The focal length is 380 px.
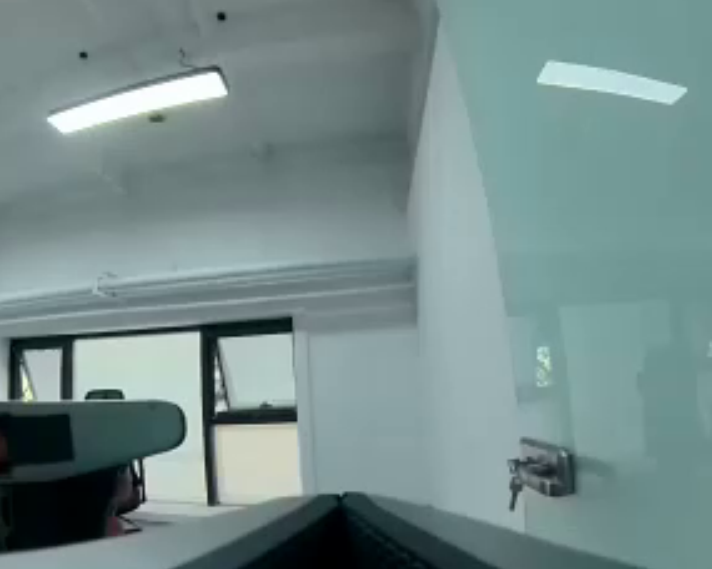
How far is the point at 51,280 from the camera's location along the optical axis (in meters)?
2.949

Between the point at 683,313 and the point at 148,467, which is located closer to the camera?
the point at 683,313

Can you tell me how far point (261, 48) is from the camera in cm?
213.7

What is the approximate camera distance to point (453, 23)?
838mm

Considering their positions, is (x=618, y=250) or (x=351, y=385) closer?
(x=618, y=250)

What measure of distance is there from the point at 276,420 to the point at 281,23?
114.78 inches

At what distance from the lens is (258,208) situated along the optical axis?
121.96 inches

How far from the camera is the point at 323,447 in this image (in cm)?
272.4

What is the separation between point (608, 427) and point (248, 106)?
9.812 ft

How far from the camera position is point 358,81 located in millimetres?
2597

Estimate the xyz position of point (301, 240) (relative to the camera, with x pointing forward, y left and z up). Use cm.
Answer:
(302.7, 44.5, 35.8)

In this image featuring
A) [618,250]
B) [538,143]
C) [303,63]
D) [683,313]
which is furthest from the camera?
[303,63]

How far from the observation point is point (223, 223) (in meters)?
3.068

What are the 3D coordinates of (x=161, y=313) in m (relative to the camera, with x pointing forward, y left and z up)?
(3.026, 1.688, -0.239)

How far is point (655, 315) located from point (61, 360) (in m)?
4.284

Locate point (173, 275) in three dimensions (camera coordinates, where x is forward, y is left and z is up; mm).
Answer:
(2526, 1302, 71)

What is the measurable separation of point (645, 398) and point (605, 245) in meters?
0.184

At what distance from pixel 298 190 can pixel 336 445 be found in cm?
210.1

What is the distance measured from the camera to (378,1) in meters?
2.006

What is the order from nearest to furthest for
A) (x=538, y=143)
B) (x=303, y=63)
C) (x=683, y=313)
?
(x=683, y=313) < (x=538, y=143) < (x=303, y=63)

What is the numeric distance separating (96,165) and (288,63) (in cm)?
199.4

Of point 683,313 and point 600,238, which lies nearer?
point 683,313

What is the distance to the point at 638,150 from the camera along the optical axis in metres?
0.335
